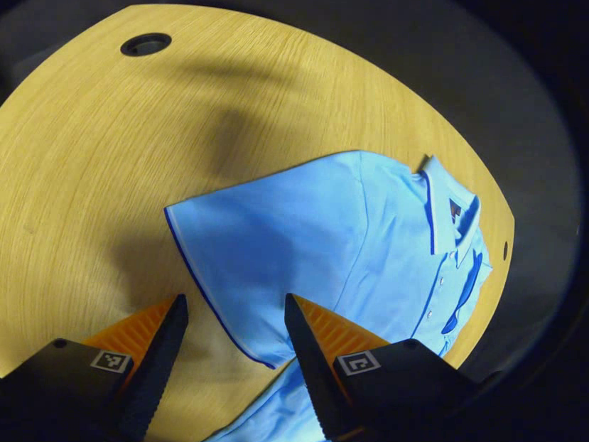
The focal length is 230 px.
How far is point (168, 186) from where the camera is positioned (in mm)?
135

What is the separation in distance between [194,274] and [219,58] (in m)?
0.214

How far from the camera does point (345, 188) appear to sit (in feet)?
0.610

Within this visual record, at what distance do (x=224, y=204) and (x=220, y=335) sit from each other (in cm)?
11.2

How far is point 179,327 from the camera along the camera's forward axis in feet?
0.367

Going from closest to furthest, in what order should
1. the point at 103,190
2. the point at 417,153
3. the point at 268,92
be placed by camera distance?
the point at 103,190
the point at 268,92
the point at 417,153

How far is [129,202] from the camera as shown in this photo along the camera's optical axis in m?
0.124

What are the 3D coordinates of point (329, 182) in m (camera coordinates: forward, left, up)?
(0.181, -0.029, 0.034)

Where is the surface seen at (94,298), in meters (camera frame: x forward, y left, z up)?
(0.109, 0.140, -0.068)

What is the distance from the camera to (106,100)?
0.112 meters

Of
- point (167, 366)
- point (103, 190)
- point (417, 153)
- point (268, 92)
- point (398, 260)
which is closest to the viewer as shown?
point (167, 366)

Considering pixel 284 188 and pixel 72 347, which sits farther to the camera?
pixel 284 188

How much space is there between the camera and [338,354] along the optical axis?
0.084 meters

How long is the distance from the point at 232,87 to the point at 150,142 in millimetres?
87

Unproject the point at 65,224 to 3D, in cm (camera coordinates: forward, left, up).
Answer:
(10.2, 16.2, -0.5)

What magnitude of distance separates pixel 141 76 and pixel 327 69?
0.188 m

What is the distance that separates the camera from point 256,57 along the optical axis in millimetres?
165

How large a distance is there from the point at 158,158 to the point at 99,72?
0.441 ft

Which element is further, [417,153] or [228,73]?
[417,153]

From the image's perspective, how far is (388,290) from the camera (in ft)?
0.647

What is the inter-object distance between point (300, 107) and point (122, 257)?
0.198m

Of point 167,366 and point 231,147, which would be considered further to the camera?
point 231,147

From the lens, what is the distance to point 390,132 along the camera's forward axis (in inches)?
8.69
